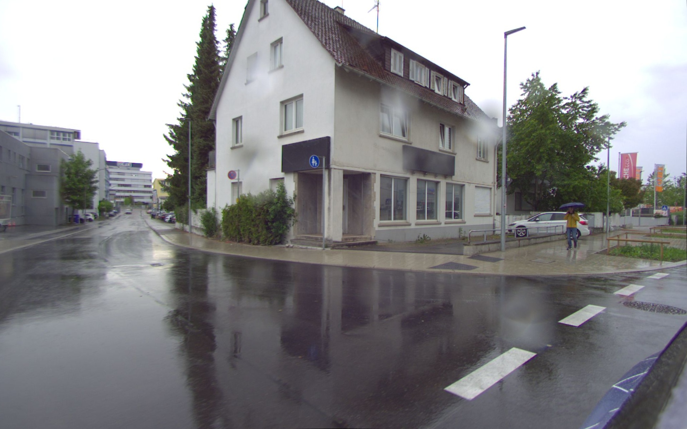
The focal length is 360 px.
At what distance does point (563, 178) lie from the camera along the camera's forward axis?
25.5 m

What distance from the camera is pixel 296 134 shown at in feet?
47.3

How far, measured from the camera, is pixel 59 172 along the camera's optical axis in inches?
1900

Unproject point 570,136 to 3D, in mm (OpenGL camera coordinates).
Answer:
(17840, 5500, -27303)

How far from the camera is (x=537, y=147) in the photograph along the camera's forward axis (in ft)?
83.8

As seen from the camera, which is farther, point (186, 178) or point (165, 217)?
point (165, 217)

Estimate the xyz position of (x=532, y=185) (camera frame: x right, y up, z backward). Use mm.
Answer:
(16665, 2077, -30625)

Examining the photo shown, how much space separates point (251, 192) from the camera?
16889 mm

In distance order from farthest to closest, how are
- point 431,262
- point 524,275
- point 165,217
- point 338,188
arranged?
point 165,217 → point 338,188 → point 431,262 → point 524,275

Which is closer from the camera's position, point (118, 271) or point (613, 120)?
point (118, 271)

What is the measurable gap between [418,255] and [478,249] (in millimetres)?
2291

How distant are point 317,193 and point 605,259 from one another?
410 inches

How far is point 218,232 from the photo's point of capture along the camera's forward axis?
1883cm

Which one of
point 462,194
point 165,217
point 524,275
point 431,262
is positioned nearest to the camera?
point 524,275

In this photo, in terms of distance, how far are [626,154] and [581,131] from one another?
19.5 metres

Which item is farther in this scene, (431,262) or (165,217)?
(165,217)

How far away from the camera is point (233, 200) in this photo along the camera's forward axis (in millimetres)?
18372

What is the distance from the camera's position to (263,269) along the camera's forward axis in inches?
574

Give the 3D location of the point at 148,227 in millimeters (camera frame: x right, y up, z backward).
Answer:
(-23130, -1970, -43195)

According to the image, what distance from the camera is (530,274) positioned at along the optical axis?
358 inches

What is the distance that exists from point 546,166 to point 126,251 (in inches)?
1026

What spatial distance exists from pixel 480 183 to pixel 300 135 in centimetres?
1217

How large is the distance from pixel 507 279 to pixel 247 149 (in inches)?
496
